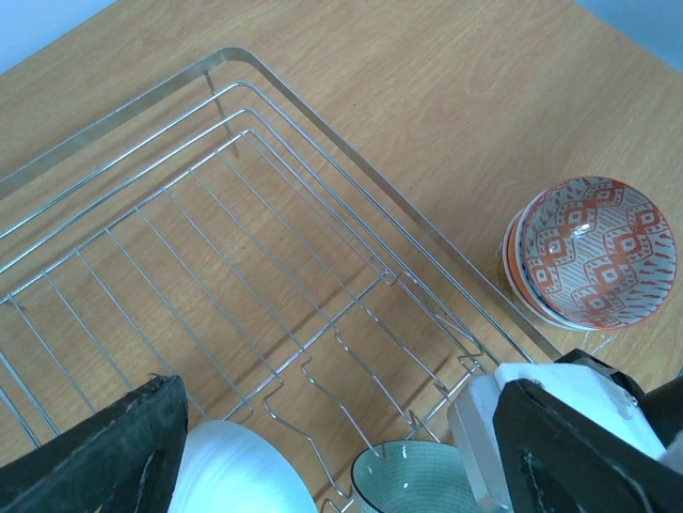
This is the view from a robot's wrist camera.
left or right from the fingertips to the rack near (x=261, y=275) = left
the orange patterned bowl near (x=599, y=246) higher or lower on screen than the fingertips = higher
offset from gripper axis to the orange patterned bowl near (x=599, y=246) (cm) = right 22.0 / down 7.8
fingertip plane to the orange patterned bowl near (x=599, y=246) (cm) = 25.6
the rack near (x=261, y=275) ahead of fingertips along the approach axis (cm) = 26.6
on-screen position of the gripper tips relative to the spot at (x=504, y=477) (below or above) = above
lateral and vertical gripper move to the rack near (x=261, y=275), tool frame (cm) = left 7.5 / down 11.4
